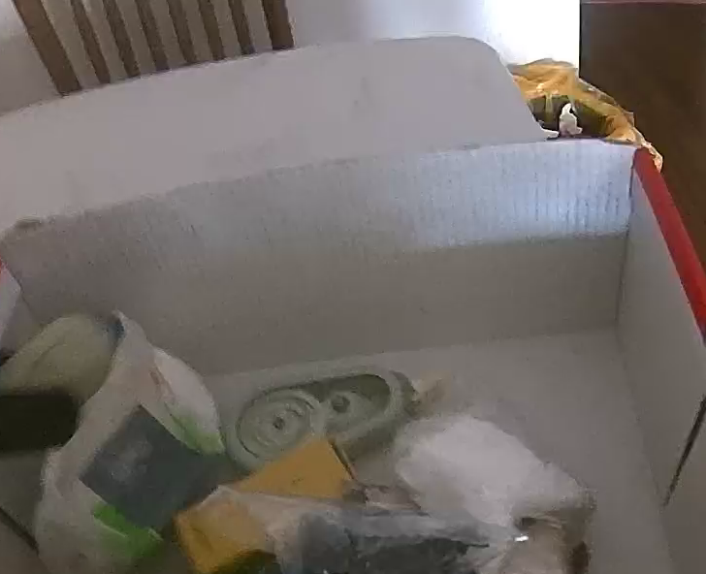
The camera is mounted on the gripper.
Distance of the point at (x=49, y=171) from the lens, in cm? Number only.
53.7
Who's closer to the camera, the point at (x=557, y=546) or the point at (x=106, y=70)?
point at (x=557, y=546)
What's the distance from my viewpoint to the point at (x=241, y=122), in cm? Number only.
52.6
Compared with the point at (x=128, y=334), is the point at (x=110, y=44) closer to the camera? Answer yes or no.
No.
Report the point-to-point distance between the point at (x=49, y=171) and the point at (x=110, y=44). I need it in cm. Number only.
78.0
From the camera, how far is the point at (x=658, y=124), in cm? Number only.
174.2
